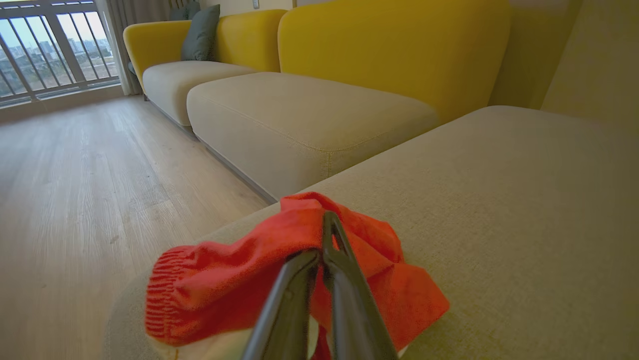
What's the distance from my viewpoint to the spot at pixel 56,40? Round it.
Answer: 2.41m
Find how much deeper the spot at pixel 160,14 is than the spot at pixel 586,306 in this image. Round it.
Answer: 2.50m
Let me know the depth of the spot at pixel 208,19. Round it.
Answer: 1.91m
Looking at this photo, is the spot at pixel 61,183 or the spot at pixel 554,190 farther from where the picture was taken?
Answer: The spot at pixel 61,183
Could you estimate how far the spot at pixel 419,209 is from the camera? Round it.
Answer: 0.32m
